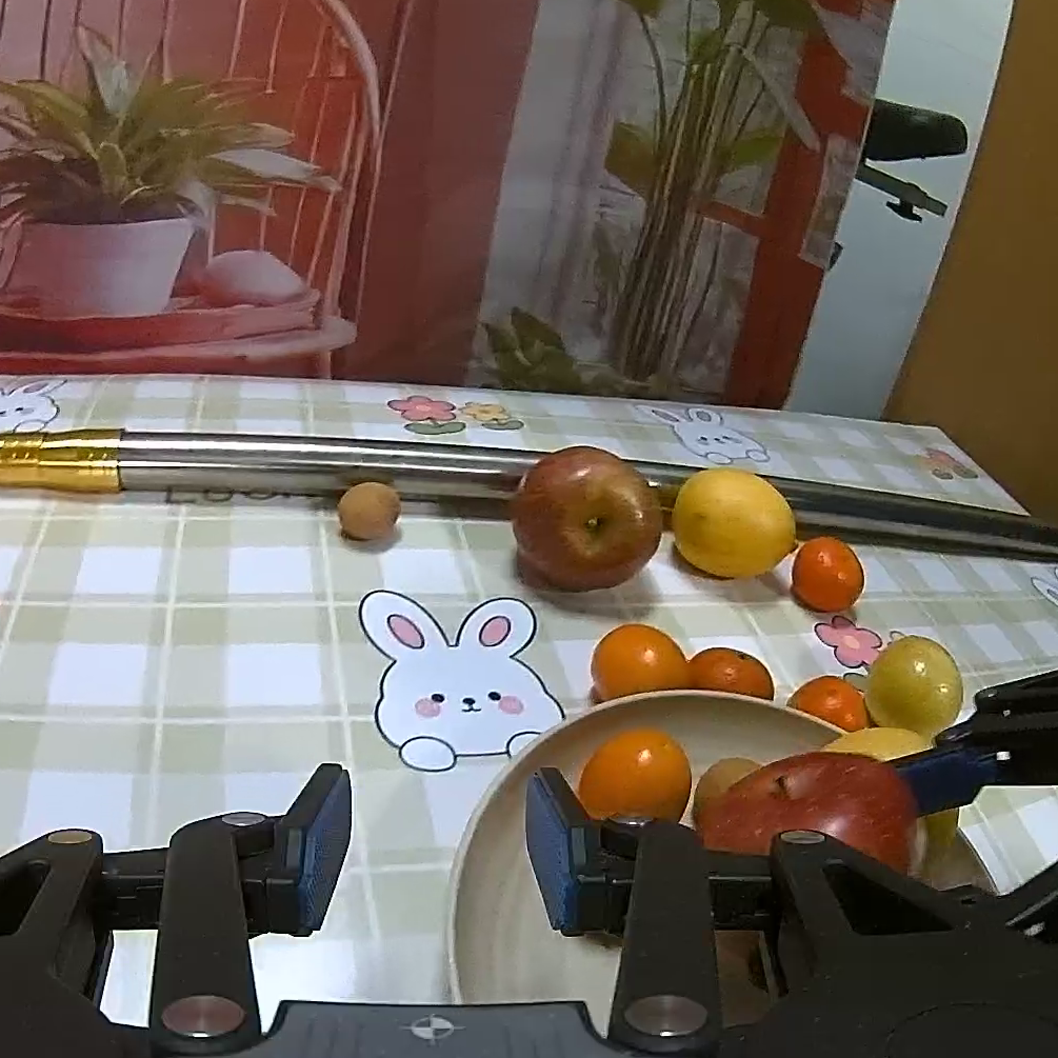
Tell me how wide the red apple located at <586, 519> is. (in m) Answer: roughly 0.060 m
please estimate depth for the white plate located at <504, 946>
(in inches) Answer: roughly 7.6 in
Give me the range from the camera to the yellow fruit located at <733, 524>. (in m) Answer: roughly 0.330 m
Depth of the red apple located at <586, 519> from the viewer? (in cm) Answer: roughly 30.3 cm
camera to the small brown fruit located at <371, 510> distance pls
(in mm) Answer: roughly 326 mm
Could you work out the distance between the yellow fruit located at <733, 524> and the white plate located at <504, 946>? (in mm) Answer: roughly 218 mm
